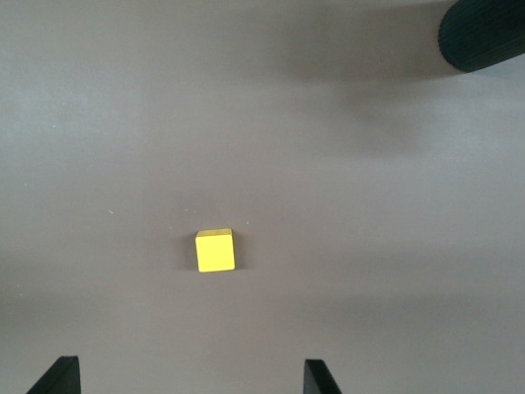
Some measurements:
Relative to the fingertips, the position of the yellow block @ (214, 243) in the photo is higher.
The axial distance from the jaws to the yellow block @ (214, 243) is 35.3cm.
